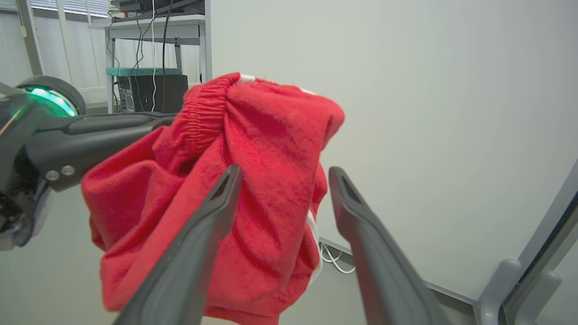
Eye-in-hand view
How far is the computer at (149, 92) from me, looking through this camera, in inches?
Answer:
67.8 inches from the camera.
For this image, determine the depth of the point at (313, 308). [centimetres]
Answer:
61.0 centimetres, roughly.
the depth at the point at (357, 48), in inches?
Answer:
Its depth is about 20.9 inches.
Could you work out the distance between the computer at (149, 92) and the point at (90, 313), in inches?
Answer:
I get 63.3 inches.
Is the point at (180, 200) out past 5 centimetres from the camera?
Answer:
Yes
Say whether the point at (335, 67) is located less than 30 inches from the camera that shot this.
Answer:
Yes
